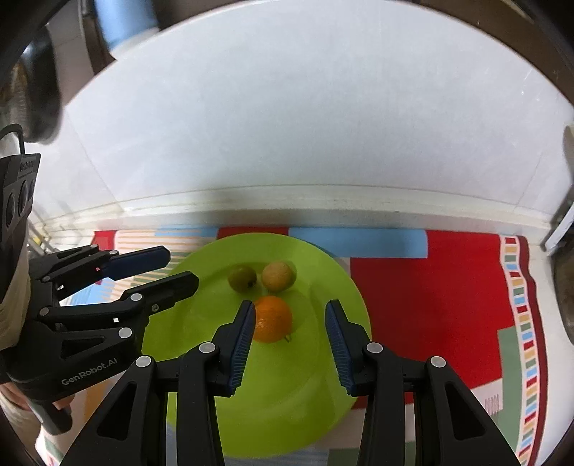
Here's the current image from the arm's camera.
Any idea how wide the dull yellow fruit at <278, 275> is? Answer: 1.1 inches
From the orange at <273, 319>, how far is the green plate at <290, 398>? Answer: 2.7 inches
